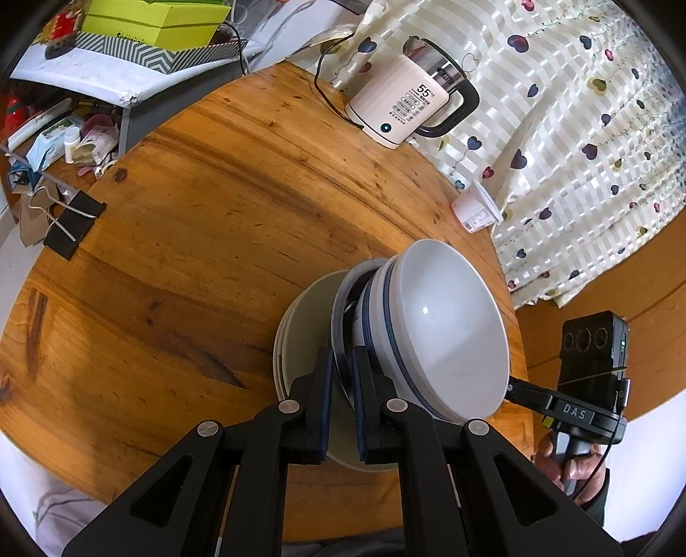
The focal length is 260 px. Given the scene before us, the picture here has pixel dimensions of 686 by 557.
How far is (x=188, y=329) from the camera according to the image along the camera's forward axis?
14.0 cm

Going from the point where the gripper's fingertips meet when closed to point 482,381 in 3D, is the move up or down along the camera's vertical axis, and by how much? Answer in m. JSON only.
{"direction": "down", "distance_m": 0.025}

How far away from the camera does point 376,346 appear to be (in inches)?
4.59

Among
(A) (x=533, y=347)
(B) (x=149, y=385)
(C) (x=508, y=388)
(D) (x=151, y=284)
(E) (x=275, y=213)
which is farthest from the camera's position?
(A) (x=533, y=347)

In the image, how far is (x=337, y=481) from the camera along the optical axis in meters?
0.151

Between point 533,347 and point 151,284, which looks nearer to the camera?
point 151,284

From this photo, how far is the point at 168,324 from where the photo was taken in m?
0.133

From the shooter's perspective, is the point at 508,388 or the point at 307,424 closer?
the point at 307,424

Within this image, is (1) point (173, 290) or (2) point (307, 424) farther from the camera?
(1) point (173, 290)

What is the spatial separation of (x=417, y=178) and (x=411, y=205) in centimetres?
13.4

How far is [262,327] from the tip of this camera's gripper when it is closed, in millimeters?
68

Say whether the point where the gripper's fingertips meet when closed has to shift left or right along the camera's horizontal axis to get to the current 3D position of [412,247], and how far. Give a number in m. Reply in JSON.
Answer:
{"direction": "right", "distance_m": 0.039}

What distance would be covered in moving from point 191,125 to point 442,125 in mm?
513

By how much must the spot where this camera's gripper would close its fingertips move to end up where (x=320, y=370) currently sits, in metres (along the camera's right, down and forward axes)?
(-0.008, -0.002, -0.031)

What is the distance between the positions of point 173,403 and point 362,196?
0.997 ft

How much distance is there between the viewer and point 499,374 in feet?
0.478

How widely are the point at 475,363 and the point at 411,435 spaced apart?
0.116 meters

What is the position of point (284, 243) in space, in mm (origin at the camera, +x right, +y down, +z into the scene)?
(-47, -37, 215)

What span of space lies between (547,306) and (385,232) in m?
1.142

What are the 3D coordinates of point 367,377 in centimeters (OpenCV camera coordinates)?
(1.0, 3.4, 9.6)

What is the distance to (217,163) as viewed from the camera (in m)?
0.204

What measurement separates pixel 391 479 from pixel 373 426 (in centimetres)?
15.9

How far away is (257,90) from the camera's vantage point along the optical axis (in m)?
0.301

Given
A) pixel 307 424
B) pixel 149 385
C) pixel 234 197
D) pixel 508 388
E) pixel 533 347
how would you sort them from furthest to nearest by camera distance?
pixel 533 347
pixel 234 197
pixel 508 388
pixel 149 385
pixel 307 424

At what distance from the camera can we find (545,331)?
3.090ft

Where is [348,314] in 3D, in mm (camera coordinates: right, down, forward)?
(4, 15, 141)

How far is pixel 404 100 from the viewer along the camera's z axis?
388 mm
